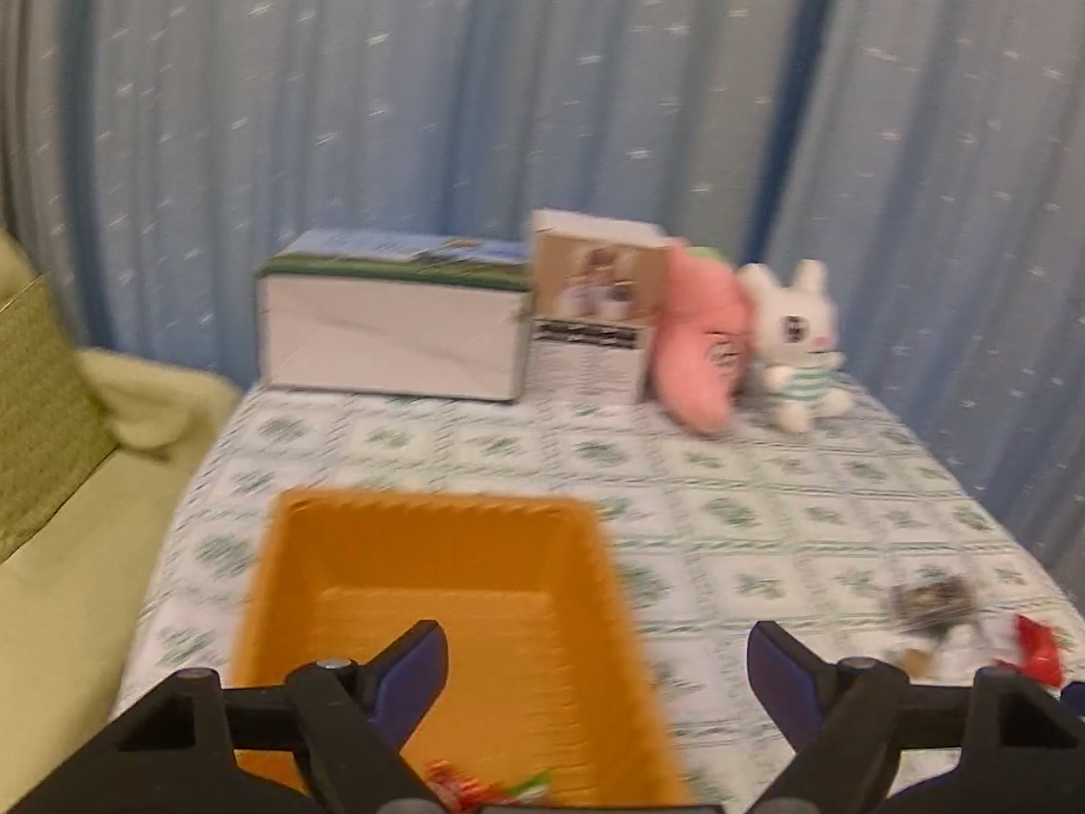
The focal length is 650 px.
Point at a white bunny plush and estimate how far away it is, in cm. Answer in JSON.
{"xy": [795, 318], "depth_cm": 67.2}
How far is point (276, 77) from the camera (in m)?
0.768
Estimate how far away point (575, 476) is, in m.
0.577
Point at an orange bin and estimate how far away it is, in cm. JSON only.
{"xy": [546, 687], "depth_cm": 38.2}
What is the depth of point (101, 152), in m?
0.807
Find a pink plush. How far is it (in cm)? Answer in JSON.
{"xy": [699, 353], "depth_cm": 68.7}
